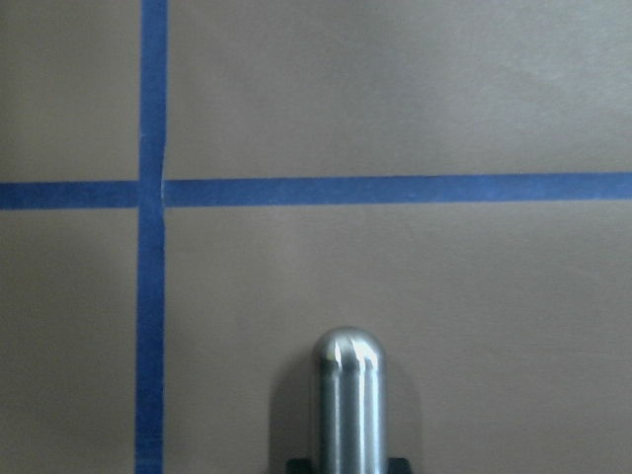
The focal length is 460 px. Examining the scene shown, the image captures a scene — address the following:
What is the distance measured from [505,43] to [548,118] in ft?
0.10

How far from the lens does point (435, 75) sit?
0.543 feet

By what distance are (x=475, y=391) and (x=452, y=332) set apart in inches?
0.85

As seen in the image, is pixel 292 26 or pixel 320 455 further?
pixel 292 26

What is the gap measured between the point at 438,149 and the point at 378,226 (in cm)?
3.5

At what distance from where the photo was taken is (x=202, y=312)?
16.0 cm

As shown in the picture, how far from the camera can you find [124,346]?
0.522 feet

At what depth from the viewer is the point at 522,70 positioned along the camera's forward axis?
0.17 metres

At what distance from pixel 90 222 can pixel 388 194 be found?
0.11 meters

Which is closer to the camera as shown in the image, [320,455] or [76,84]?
[320,455]

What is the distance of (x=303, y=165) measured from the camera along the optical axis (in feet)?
0.54

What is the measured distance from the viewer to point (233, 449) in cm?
15.6

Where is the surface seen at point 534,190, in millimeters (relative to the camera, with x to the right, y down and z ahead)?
(77, -18, 163)

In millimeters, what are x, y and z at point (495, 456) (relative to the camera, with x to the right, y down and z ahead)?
(61, 74, 156)

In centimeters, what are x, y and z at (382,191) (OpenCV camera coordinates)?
(2.3, -1.7, 16.3)

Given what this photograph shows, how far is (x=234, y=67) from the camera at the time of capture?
166mm

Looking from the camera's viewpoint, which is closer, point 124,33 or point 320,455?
point 320,455

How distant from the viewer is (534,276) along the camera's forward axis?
161 millimetres

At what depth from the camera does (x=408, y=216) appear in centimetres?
16.2

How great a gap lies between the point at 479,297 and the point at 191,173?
0.11 metres

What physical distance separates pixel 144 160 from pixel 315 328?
85 millimetres
